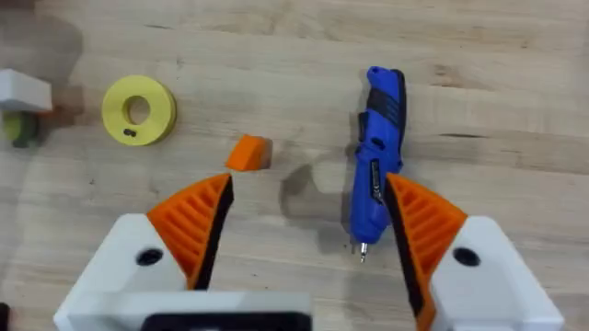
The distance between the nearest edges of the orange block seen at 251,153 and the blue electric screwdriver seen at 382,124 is 4.0 in.
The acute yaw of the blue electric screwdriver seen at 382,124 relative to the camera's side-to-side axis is 85 degrees.
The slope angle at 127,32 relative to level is 0 degrees.
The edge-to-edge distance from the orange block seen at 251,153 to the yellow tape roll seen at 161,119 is 4.0 in.
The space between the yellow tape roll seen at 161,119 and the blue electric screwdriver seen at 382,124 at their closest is 8.7 in.
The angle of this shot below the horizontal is 86 degrees.
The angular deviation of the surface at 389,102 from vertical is 86 degrees.
